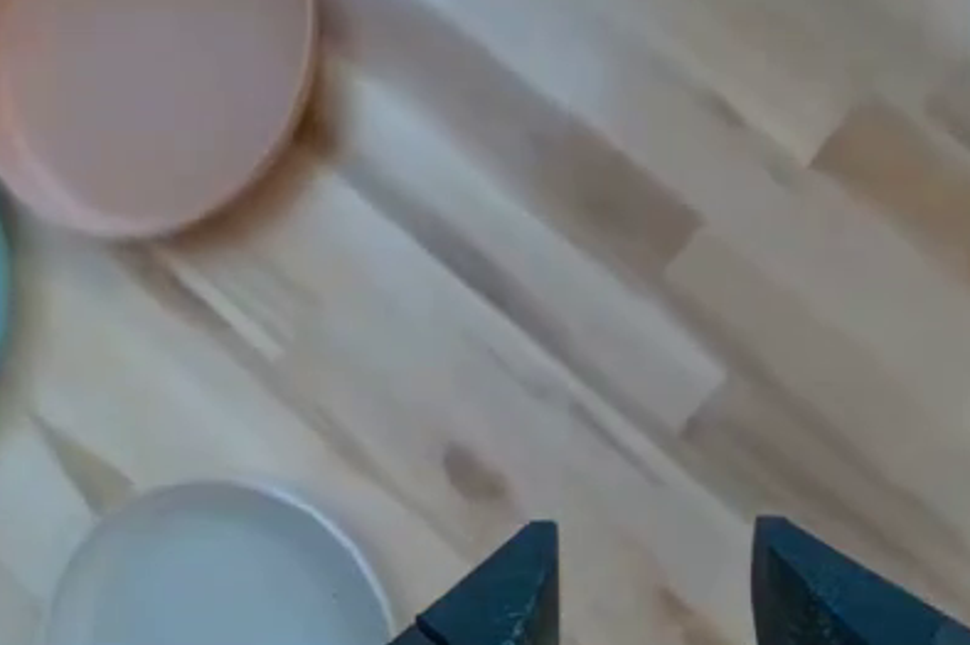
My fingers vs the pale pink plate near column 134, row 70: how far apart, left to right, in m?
left 0.234m
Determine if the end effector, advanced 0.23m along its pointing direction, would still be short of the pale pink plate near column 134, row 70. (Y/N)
Y
